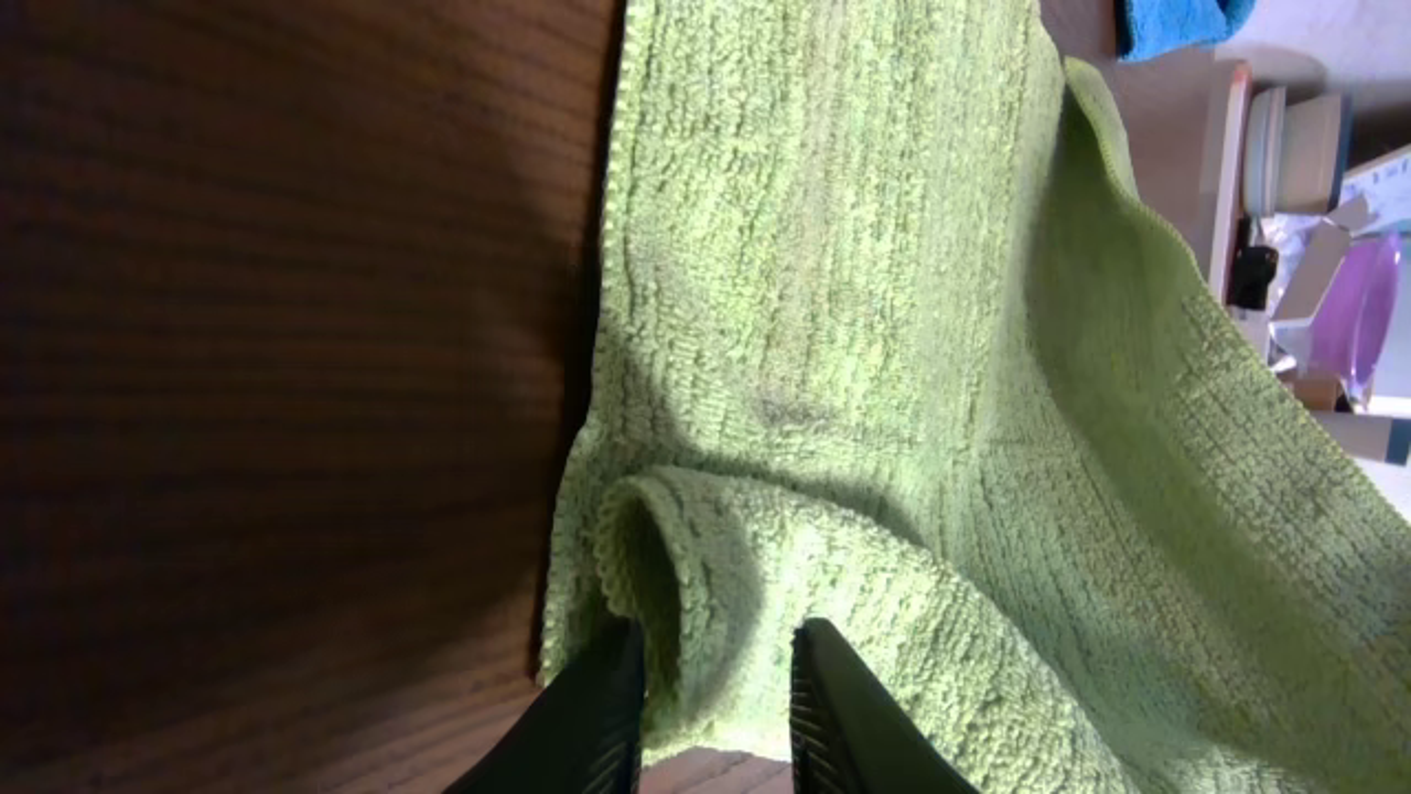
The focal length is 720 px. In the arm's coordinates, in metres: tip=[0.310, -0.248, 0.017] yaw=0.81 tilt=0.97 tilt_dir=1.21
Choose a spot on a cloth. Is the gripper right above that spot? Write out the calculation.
Cloth: at (949, 440)
Going straight down, the gripper lands at: (677, 642)
Gap right in the image: about 0.142 m
Gap up in the image: about 0.006 m
Image right, in the arm's axes = (cos(yaw), sin(yaw)) = (cos(0.81), sin(0.81)) = (0.689, 0.724)
Image up, in the arm's axes = (-sin(yaw), cos(yaw)) = (-0.724, 0.689)
Move = gap right * image right + gap up * image up = 0.142 * (0.689, 0.724) + 0.006 * (-0.724, 0.689) = (0.093, 0.107) m
Goal = tip + move = (0.310, -0.248) + (0.093, 0.107) = (0.403, -0.141) m
Distance to move = sqrt(0.093^2 + 0.107^2) = 0.142 m
Lined up (within 0.02 m)? 0.142 >= 0.02, so no
